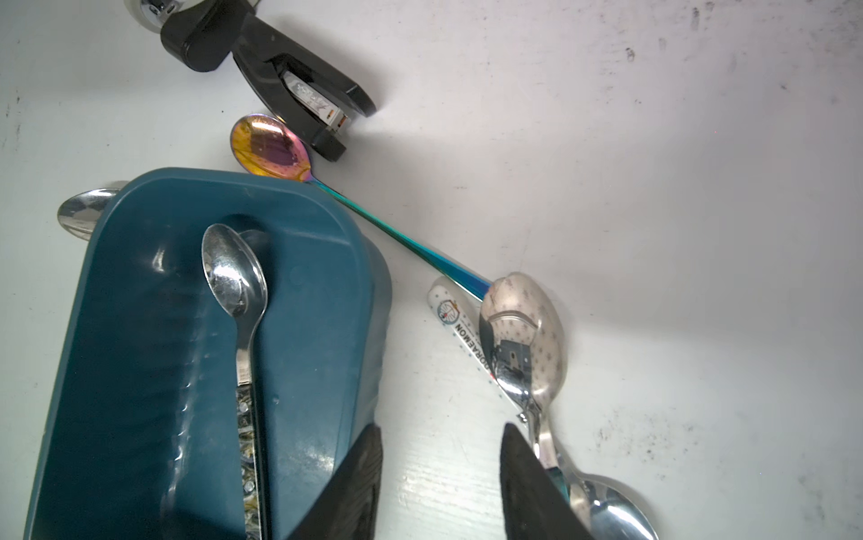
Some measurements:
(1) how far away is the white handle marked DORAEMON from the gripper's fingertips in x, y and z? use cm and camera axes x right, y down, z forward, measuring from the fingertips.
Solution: (1.8, -1.8, 8.8)
